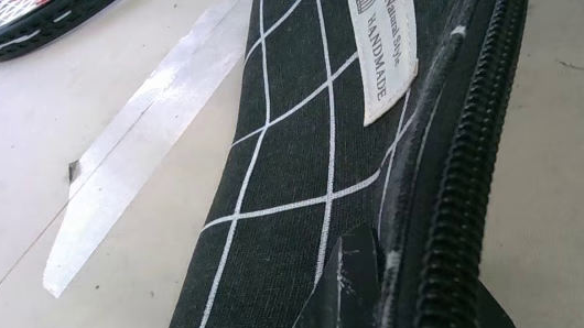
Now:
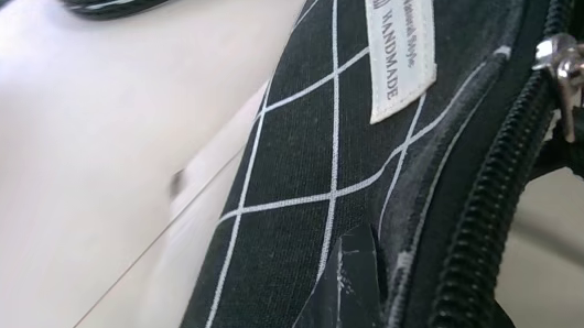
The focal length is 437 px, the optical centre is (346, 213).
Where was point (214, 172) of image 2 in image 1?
[103, 155]
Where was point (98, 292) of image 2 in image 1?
[7, 267]
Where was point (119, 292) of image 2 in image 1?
[26, 262]
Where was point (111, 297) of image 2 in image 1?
[19, 268]
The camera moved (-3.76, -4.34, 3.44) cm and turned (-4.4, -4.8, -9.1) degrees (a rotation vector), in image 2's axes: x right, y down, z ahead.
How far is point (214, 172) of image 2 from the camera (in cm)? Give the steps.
Match in image 1: (103, 155)
Lens distortion: small
Without the rotation = (103, 155) rotated by (4.4, 4.8, 9.1) degrees = (160, 89)
Disparity in y = 89 − 172 = -83 px
Pixels from centre = 89 − 213 = -124 px
Depth = (focal length × move down − pixels from centre × move ahead) ÷ disparity = (437 × (-4.34) − (-124) × 3.44) ÷ (-83) = (-1896.58 − (-426.56)) ÷ (-83) = -1470.02 ÷ (-83) = 17.7 cm
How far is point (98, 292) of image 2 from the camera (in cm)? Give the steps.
Match in image 1: (7, 267)
Lens distortion: too large to triangulate
Depth by eye ≈ 16.3 cm
